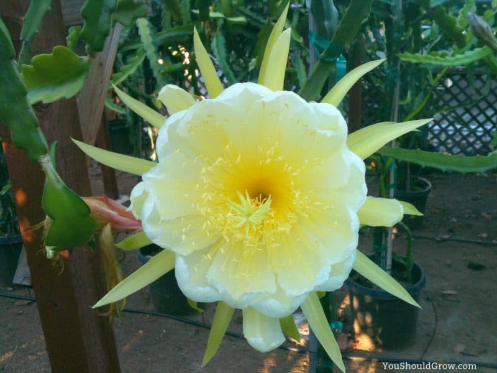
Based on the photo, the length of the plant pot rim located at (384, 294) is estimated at 28 centimetres.
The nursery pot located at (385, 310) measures 32 centimetres across.
